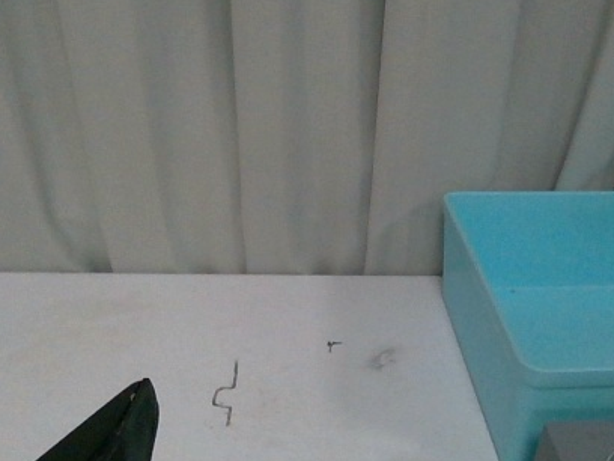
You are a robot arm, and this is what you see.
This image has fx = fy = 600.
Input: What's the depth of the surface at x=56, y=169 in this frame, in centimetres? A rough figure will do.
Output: About 54 centimetres.
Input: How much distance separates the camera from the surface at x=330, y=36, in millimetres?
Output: About 471 millimetres from the camera.
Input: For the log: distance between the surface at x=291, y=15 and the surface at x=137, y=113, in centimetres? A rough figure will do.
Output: Estimated: 15 centimetres.
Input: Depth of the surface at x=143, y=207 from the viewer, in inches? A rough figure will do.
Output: 22 inches or so.
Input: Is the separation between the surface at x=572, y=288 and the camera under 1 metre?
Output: yes
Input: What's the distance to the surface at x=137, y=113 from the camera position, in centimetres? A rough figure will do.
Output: Its depth is about 50 centimetres.
